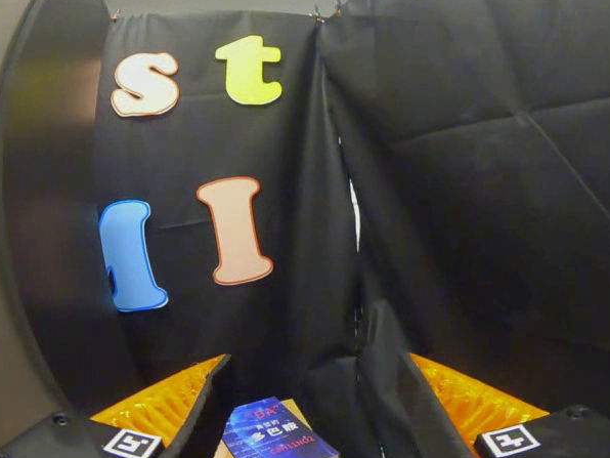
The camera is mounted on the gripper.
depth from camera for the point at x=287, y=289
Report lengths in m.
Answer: around 0.956 m
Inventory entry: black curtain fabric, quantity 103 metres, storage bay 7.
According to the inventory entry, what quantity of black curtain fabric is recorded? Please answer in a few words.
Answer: 103 metres
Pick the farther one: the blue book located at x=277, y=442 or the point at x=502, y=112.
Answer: the blue book located at x=277, y=442
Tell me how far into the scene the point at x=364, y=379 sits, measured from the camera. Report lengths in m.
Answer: around 0.864 m
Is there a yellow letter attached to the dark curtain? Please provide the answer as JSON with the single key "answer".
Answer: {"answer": "yes"}
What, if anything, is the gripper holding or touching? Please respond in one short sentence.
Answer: The gripper does not appear to be holding anything, as its jaws are open.
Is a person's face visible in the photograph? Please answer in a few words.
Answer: No, none is visible.
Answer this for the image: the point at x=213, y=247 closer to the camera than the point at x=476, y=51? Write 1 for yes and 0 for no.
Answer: 0
